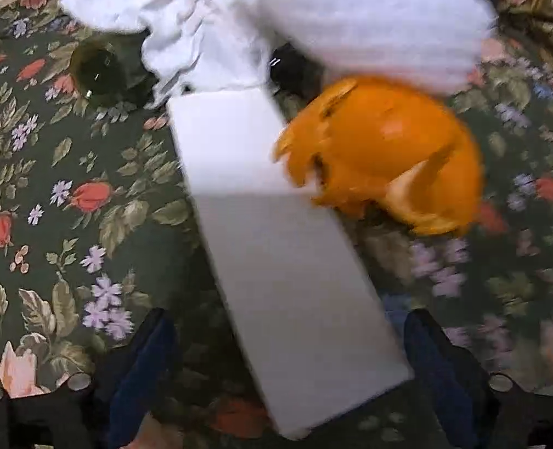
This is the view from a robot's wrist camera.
3D distance between pixel 158,256 and the long white box at 283,255:
5.2 centimeters
estimated depth of the orange peel at 390,151:
11.0 centimeters
camera range to pixel 423,255:
13.4 centimeters
